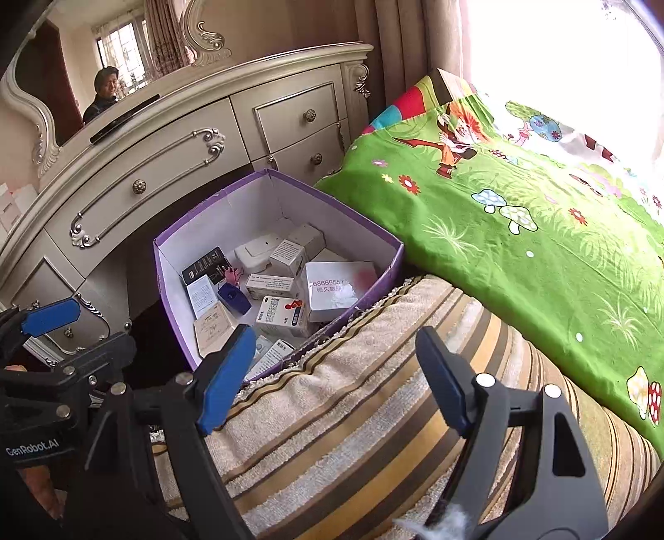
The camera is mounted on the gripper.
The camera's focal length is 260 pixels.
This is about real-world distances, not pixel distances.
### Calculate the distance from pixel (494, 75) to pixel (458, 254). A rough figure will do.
66 centimetres

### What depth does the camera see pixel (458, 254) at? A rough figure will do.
24 centimetres

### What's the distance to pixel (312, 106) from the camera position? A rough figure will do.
48 centimetres

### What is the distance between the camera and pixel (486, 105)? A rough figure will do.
48 centimetres

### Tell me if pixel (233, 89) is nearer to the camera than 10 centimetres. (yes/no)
No

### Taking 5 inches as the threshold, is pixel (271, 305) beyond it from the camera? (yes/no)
Yes

